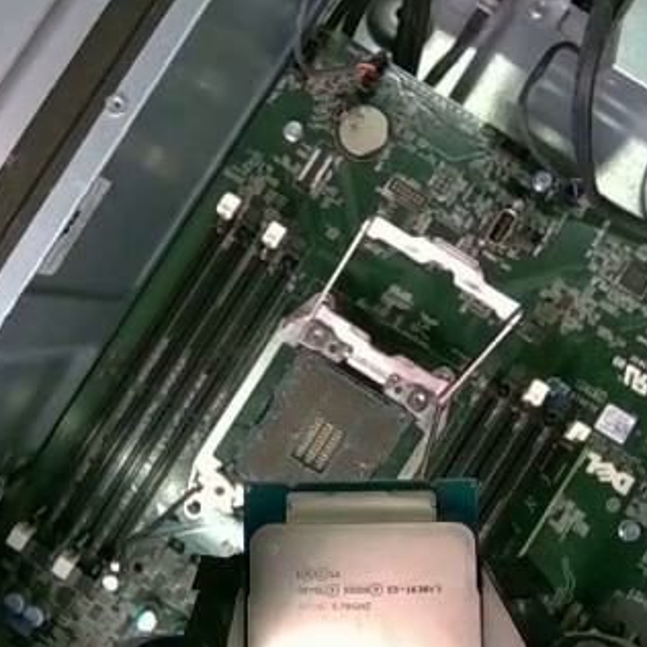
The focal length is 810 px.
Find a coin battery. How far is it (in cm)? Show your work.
Position in the image: (361, 132)
Opposite edges: (336, 132), (390, 132)
Size in the image = 390 − 336 = 54 px
True size ≈ 2.1 cm
Distance = focal length × true size / size in the image = 810 × 2.1 / 54 = 31.5 cm
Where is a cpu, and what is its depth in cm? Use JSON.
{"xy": [361, 617], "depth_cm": 14.4}
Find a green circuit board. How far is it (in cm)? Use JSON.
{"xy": [623, 385], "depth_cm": 31.8}
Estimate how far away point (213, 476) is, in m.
0.315
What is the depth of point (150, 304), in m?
0.320
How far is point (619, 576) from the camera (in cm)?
31.4
